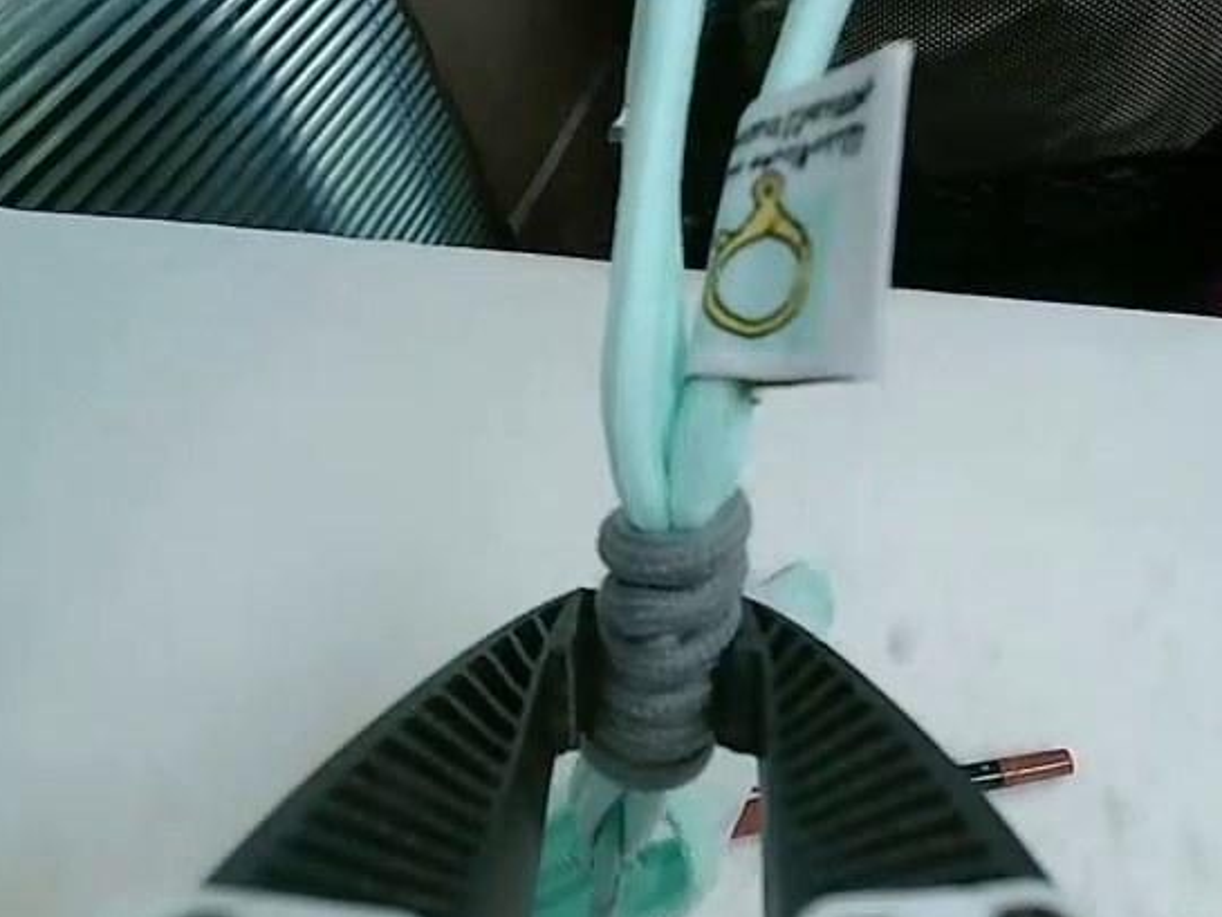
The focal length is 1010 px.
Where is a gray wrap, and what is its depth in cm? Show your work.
Position in the image: (662, 642)
Edge pixels: (600, 633), (727, 644)
Apparent span = sqrt((727 - 600)**2 + (644 - 633)**2) = 127 px
Actual span ~ 1.6 cm
Distance from the camera = focal length * actual span / apparent span = 1010 * 1.6 / 127 = 12.7 cm
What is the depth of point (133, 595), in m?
0.446
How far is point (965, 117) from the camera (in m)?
0.748
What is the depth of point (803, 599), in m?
0.404
